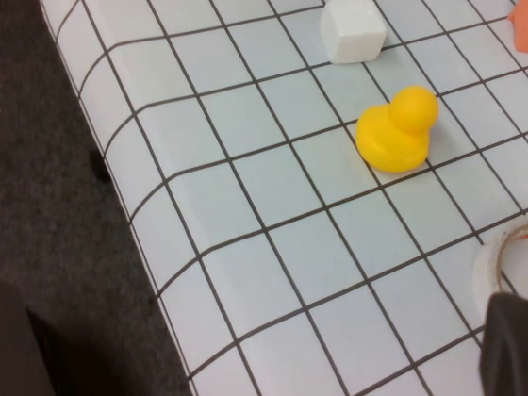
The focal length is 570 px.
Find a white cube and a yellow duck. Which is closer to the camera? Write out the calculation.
White cube: at (353, 25), depth ≈ 39.3 cm
Yellow duck: at (392, 131), depth ≈ 35.4 cm
Compare the depths: 35.4 < 39.3
Answer: yellow duck
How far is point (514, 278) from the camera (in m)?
0.341
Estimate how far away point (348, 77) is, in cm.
40.8
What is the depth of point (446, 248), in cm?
35.2
